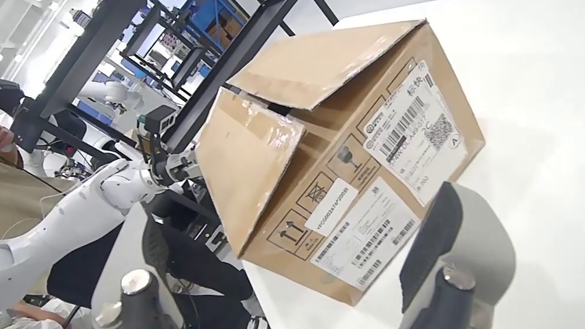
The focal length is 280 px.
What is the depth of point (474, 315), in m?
0.07
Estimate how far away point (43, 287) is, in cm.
67.4
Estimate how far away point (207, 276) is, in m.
1.02
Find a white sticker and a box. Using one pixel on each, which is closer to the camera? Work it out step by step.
White sticker: at (379, 223), depth ≈ 26.5 cm
Box: at (317, 192), depth ≈ 22.2 cm
Depths: 22.2 < 26.5
Answer: box
